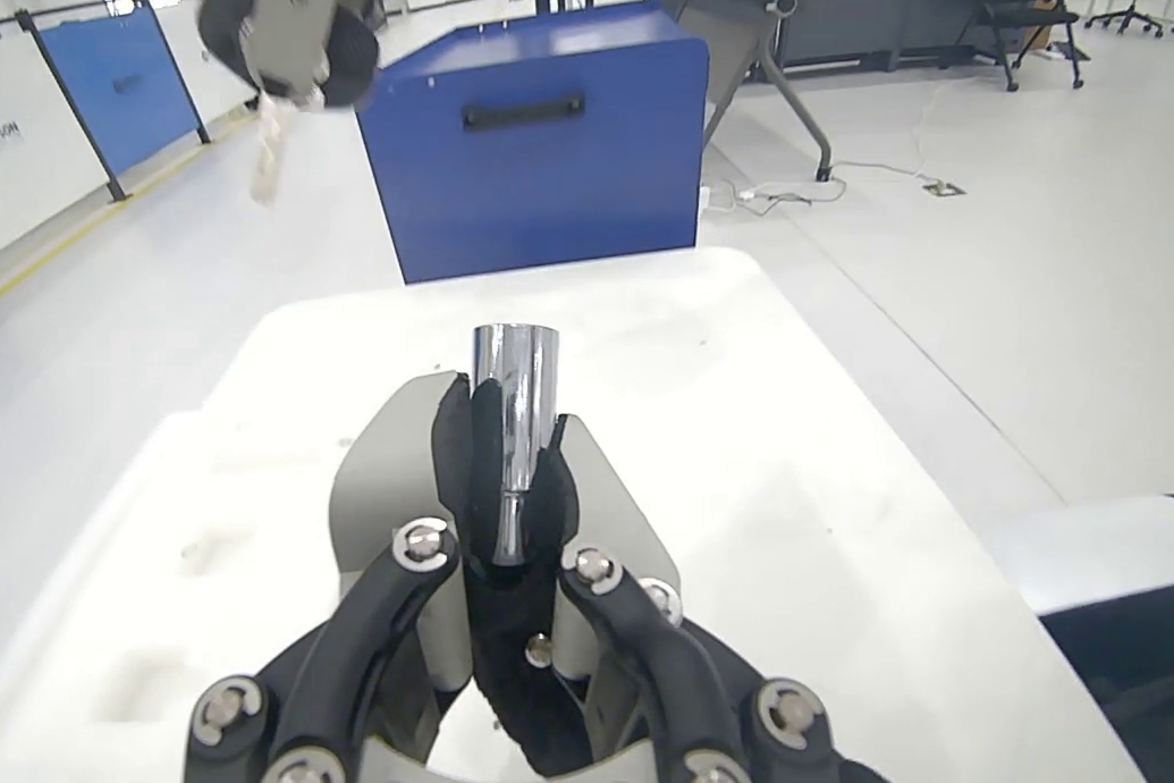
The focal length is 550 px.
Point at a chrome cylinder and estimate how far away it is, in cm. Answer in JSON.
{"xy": [508, 356], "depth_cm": 11.9}
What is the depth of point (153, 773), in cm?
24.2
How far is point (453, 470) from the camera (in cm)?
10.4
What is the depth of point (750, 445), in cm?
40.1
